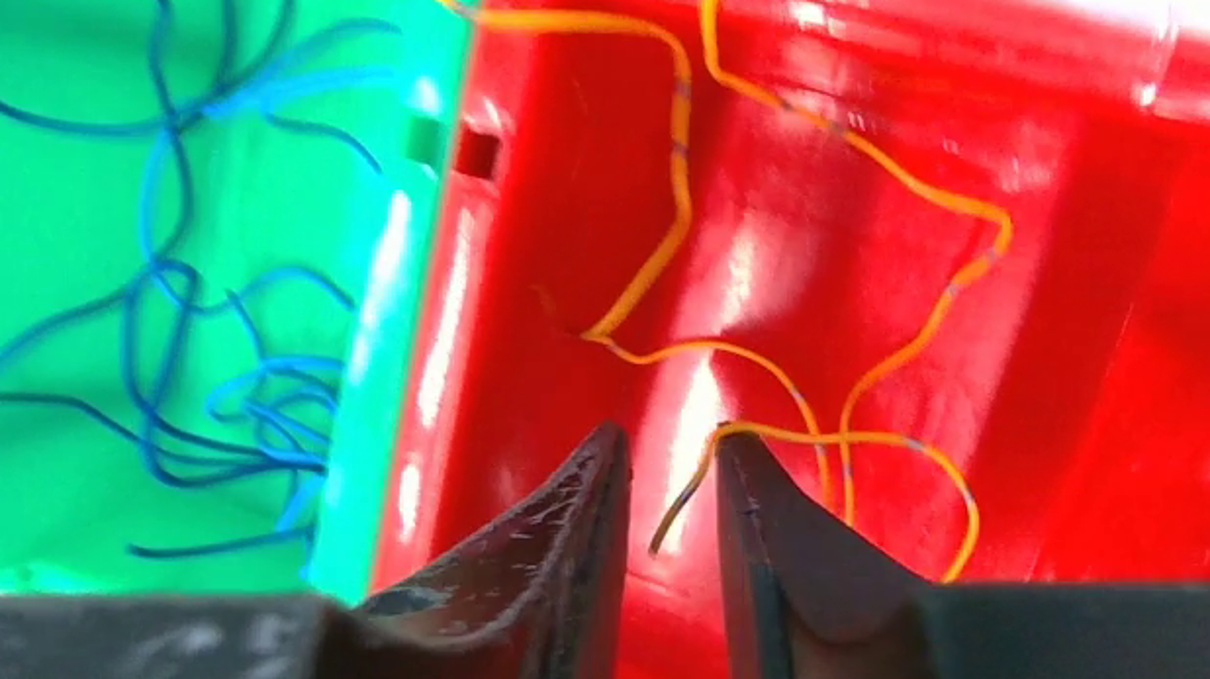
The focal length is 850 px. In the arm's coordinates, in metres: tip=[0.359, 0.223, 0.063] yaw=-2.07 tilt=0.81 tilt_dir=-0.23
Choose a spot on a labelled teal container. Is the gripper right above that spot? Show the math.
Labelled teal container: at (14, 496)
Where the gripper would land: (729, 395)
Gap right in the image ≈ -0.156 m
Gap up in the image ≈ -0.023 m
Image right, in the arm's axes = (cos(yaw), sin(yaw)) = (cos(-2.07), sin(-2.07)) = (-0.479, -0.878)
Image up, in the arm's axes = (-sin(yaw), cos(yaw)) = (0.878, -0.479)
Move = gap right × image right + gap up × image up = -0.156 × (-0.479, -0.878) + (-0.023) × (0.878, -0.479) = (0.055, 0.148) m
New position = tip + move = (0.359, 0.223) + (0.055, 0.148) = (0.414, 0.371) m
Length of the move = √(0.055² + 0.148²) = 0.158 m
Lined up (within 0.02 m)? 0.158 ≥ 0.02, so no
